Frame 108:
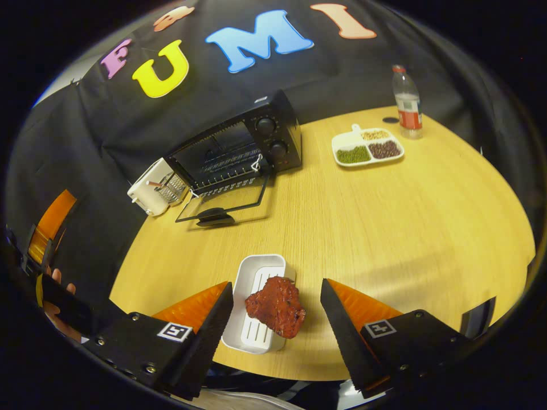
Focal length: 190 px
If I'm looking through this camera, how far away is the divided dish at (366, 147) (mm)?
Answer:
333 millimetres
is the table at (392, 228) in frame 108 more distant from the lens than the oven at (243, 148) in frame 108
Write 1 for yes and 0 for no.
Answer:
0
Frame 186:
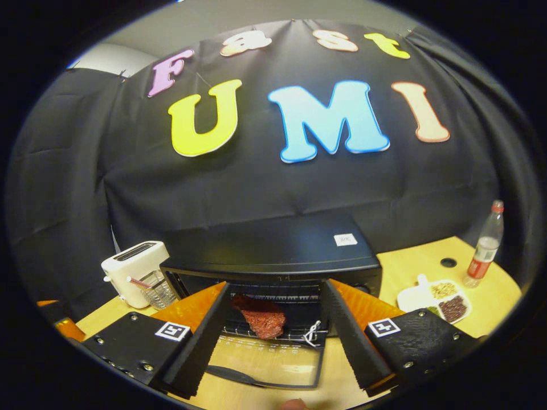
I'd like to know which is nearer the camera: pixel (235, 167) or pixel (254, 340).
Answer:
pixel (254, 340)
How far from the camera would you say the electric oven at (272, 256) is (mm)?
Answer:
225 millimetres
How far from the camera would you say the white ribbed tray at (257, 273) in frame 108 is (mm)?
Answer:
251 millimetres
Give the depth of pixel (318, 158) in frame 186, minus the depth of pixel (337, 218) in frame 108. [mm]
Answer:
215 millimetres
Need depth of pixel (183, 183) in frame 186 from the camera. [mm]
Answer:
586 millimetres
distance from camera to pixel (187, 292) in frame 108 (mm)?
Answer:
289 millimetres
